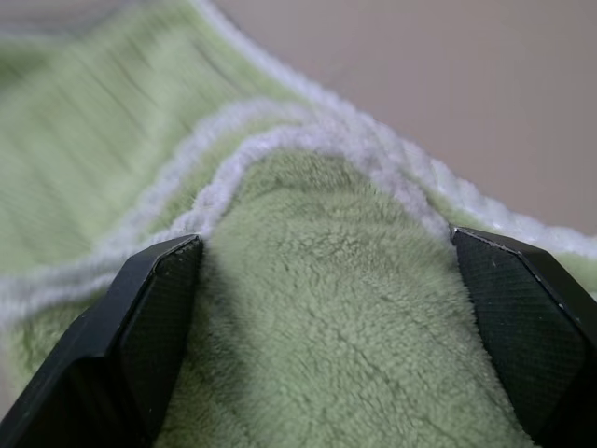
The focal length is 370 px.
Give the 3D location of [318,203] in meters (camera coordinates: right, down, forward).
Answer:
(0.006, -0.005, 0.096)

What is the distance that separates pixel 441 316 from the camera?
0.271 ft

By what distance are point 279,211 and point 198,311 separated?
0.104ft

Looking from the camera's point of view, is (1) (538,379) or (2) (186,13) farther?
(2) (186,13)

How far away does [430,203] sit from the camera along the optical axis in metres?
0.10

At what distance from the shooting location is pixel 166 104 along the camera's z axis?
0.14m

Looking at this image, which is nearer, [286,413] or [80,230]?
[286,413]

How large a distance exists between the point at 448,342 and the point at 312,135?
2.55 inches

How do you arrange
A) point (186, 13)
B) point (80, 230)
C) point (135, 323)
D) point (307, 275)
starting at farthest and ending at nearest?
point (186, 13) > point (80, 230) > point (307, 275) > point (135, 323)

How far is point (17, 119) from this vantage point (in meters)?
0.15

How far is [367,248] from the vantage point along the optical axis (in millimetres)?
89

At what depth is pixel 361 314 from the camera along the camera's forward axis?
0.08 m

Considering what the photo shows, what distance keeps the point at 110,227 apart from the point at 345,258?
0.07 meters

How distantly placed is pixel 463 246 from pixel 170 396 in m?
0.08

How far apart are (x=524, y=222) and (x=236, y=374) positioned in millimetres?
92

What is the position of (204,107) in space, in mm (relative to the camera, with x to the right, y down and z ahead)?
(-33, -42, 133)

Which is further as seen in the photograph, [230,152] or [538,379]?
[230,152]

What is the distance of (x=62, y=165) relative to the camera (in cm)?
13.0

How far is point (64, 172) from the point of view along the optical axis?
0.421 ft

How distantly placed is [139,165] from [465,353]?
11.1 cm

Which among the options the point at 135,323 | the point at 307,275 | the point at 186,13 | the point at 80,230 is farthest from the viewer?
the point at 186,13

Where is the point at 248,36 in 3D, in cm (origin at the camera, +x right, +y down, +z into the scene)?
(-2.3, -8.9, 17.3)

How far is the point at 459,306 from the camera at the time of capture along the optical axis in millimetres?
86
